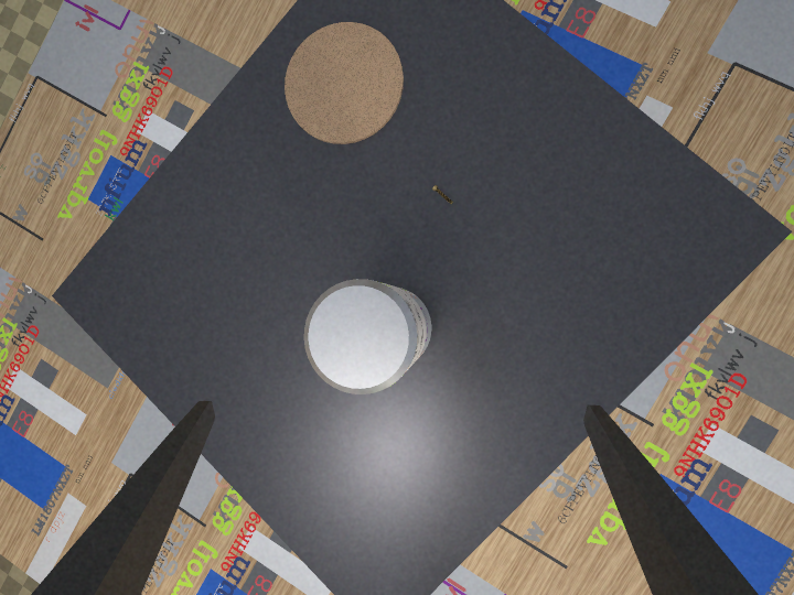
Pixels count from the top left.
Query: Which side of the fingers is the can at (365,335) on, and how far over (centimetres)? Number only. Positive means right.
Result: -1.9
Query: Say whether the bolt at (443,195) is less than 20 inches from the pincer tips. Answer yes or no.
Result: yes
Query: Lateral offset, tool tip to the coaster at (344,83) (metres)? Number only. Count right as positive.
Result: -0.047
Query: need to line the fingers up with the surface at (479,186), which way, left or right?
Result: right
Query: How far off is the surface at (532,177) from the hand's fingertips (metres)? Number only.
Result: 0.295
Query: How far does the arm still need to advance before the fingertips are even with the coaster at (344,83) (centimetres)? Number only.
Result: 33.2
